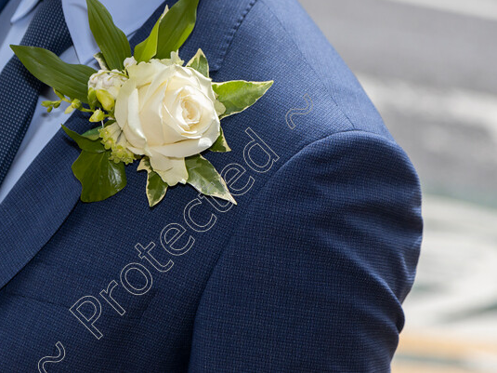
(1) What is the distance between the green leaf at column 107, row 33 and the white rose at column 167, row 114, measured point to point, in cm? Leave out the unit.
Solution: 7.1
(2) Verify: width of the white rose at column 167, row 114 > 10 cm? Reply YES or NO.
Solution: NO
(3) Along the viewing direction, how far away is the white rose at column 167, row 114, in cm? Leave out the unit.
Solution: 55.1
